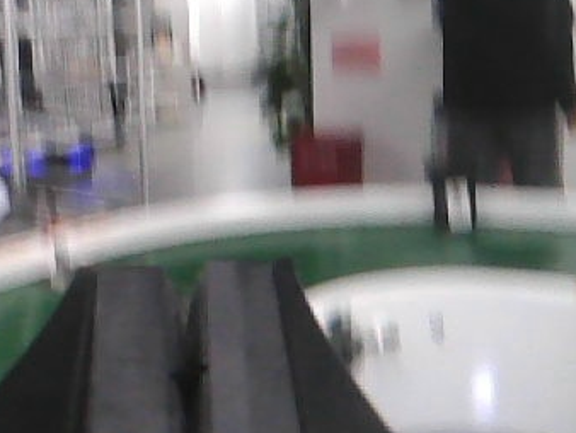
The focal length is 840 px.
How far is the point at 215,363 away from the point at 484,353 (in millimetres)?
1253

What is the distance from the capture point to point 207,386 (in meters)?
0.092

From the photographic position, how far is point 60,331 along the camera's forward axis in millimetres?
102

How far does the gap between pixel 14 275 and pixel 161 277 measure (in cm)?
113.5

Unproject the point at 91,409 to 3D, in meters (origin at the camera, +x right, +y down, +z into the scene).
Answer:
(-0.020, 0.020, 0.088)

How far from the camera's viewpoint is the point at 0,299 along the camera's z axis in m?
1.080

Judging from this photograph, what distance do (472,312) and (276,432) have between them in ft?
3.852

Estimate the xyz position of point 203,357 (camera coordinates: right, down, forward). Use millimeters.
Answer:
(-9, 16, 96)

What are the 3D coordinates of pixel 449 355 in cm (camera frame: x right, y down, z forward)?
(22.1, 19.0, 125.3)

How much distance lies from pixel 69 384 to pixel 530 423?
4.380 feet

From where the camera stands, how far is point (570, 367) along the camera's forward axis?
1.311 m

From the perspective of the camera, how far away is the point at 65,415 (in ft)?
0.285

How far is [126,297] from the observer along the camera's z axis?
0.344 feet

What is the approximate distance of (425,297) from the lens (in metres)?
1.118

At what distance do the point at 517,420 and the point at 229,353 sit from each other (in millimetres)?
1315

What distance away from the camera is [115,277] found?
0.356 ft

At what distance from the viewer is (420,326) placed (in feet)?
3.949
